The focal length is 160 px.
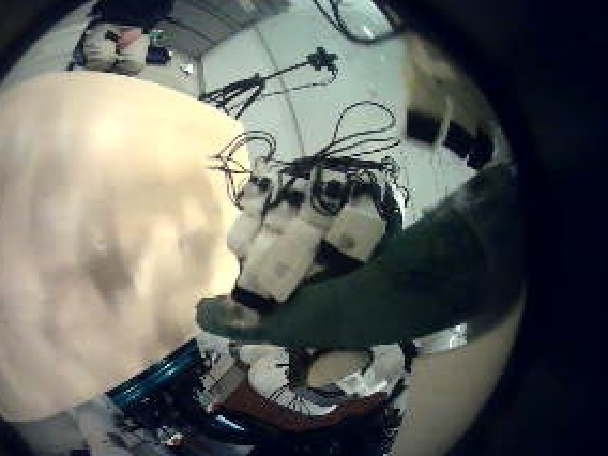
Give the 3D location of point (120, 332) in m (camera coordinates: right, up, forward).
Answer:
(-0.327, -0.205, 0.122)

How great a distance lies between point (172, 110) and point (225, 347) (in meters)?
0.763

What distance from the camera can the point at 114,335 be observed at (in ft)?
0.352

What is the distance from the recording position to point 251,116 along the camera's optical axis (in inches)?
40.22

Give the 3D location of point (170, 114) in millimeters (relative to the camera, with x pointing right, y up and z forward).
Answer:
(-342, 363, 306)

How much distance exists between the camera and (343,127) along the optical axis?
0.930 metres

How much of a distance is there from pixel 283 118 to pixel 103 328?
50.98 inches

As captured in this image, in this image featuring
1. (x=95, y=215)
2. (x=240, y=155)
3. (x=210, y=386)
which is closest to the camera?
(x=95, y=215)

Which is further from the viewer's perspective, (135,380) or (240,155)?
(240,155)

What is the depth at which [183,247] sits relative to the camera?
12.81 inches

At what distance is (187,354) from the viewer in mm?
308

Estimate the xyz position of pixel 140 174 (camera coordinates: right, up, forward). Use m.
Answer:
(-0.339, 0.140, 0.221)

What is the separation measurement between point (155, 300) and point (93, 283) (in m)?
0.147

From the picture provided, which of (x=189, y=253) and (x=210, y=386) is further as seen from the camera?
(x=210, y=386)

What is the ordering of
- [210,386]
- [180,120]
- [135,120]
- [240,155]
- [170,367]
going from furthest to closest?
[210,386] > [240,155] > [180,120] > [170,367] > [135,120]

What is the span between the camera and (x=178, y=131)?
1.108ft

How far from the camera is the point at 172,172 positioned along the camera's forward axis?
0.312 m

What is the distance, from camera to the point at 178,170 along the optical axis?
33.4 centimetres

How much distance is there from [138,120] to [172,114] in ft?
0.424

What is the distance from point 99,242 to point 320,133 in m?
1.112

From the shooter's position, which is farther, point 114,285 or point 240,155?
point 240,155

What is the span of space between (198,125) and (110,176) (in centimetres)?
37.0

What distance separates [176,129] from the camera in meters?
0.330
